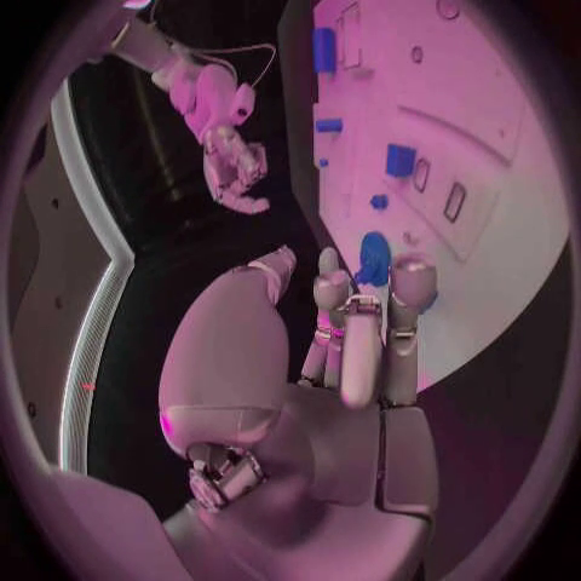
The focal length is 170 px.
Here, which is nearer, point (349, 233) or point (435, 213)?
point (435, 213)

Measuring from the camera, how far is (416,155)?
96mm

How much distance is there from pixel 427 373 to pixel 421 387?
0.022 m

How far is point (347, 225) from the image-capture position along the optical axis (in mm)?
276

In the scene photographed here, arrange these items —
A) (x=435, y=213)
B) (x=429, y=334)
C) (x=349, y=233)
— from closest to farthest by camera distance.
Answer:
(x=435, y=213), (x=429, y=334), (x=349, y=233)

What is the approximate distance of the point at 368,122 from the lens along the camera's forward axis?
0.143 meters

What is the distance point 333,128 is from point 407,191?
0.133 m

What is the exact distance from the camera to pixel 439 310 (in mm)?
115

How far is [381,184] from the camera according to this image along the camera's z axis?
161 mm

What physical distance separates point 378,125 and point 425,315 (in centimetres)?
17.0

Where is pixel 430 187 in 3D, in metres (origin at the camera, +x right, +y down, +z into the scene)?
(0.109, -0.065, 0.093)

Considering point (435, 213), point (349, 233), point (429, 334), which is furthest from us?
point (349, 233)

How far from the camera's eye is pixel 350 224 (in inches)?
10.50

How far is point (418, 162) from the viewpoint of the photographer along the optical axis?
0.096 metres

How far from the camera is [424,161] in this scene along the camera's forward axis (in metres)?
0.090

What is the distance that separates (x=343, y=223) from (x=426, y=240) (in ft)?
0.607

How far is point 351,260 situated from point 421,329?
0.162 m

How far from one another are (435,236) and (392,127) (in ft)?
0.308

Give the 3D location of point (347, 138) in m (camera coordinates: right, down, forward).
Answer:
(0.080, -0.175, 0.190)

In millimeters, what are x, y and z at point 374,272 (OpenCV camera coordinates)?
(107, -18, 198)

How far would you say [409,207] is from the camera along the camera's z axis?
0.129 meters

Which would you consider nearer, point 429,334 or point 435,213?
point 435,213
